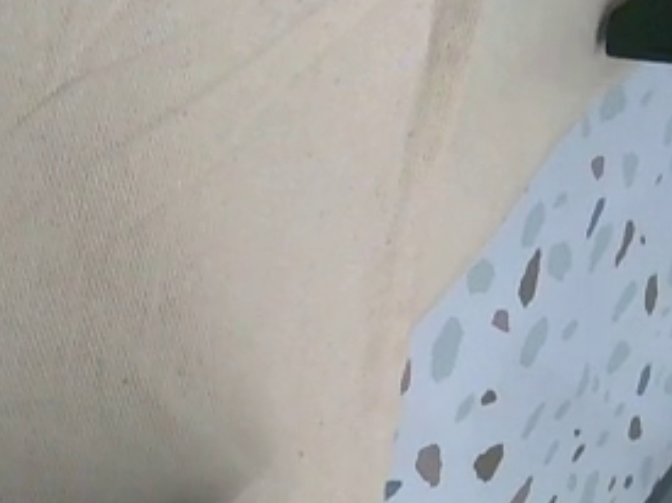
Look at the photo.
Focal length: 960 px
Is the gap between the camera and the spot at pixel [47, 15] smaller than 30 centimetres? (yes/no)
Yes.

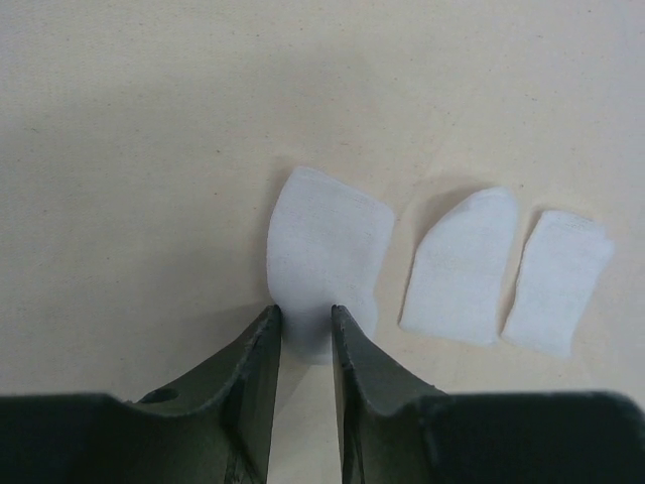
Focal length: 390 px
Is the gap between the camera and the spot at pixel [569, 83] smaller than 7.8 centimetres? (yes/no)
No.

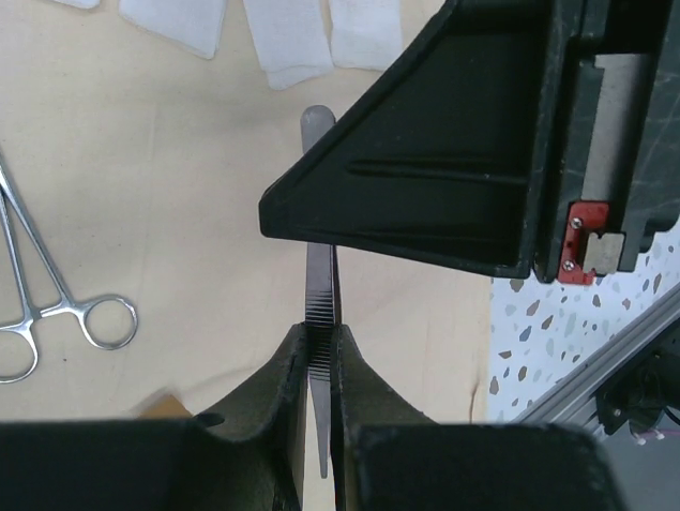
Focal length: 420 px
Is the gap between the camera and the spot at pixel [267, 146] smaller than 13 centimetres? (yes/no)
No.

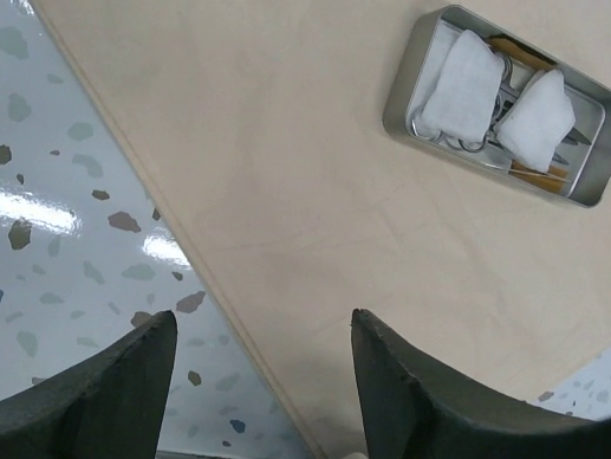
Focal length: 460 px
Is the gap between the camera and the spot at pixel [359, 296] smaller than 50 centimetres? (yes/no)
Yes.

